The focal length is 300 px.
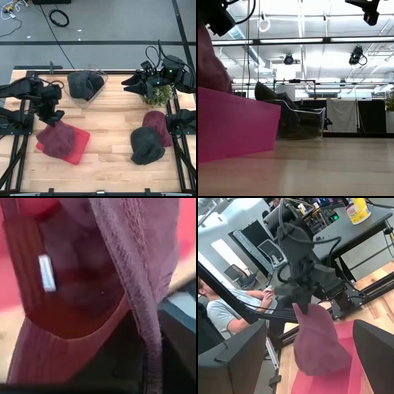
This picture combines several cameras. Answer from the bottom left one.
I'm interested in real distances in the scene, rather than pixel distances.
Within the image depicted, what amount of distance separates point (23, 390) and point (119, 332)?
51 millimetres

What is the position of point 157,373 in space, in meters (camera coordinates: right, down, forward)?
(0.017, 0.022, 0.085)

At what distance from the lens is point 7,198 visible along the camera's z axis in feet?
0.891

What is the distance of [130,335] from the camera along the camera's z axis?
0.271 ft

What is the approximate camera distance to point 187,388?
0.215ft

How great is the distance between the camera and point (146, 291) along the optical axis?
0.267 ft

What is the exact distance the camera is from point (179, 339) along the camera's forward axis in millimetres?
79

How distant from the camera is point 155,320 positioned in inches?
3.40

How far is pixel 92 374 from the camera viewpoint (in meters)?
0.064

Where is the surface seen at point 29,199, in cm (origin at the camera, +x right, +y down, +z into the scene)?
(-6.3, -8.9, 27.3)

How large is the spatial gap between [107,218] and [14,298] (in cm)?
30.6

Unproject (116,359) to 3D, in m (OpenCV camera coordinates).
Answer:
(0.005, 0.014, 0.070)

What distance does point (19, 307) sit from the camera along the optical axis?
38.0 cm

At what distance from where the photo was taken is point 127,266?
0.080m
